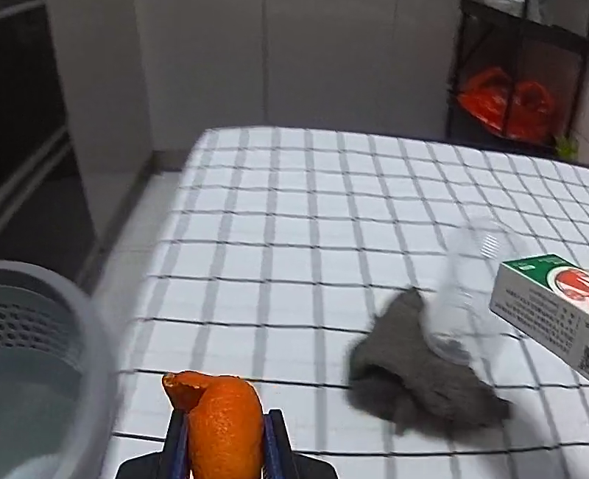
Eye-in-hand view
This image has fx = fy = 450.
the crumpled grey rag distance from lens - 9.1 in.
